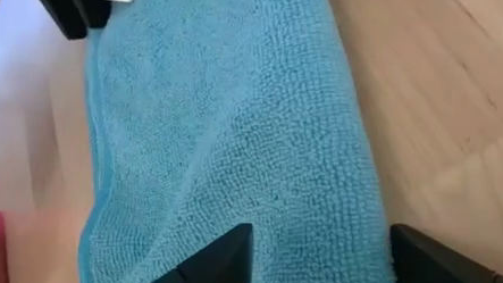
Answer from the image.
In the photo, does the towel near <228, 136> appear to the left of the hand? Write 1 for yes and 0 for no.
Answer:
1
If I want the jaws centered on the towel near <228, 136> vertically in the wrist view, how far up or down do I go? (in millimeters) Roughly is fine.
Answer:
Up 25 millimeters
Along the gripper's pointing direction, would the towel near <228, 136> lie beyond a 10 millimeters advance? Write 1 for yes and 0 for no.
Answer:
1
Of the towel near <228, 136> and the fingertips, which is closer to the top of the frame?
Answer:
The towel near <228, 136>
